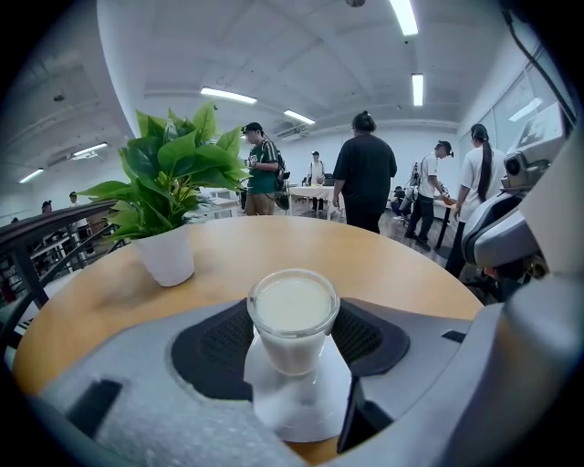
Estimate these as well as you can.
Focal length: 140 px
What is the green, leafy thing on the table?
A potted plant
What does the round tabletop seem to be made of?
Light wood or wood laminate
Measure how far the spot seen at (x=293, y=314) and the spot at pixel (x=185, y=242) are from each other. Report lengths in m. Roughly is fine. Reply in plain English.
Measured in 3D, the distance from the spot seen at (x=293, y=314) to the spot at pixel (x=185, y=242) is 0.23 m.
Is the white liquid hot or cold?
I can't tell its temperature from the photo.
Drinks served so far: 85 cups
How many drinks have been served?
85 cups of drinks have been served so far.
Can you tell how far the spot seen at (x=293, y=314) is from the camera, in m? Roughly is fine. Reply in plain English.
Looking through the camera, the spot seen at (x=293, y=314) is about 0.07 m away.
